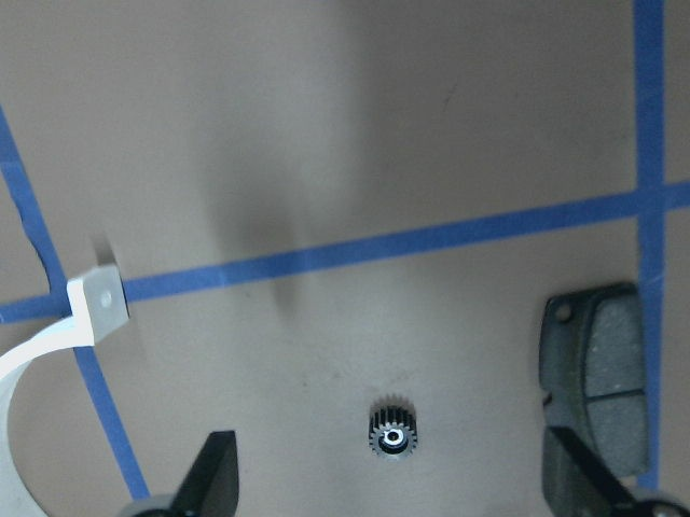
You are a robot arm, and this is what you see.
(1) Compute the depth of point column 445, row 257 in camera coordinates. Report lengths in cm. Round it. Spell it out.
Solution: twenty centimetres
(2) Quick one: depth of point column 605, row 201, in cm? Round it. Spell it out.
Solution: nineteen centimetres
(3) Is point column 570, row 500 located more distant from the camera compared to point column 340, row 350?
Solution: no
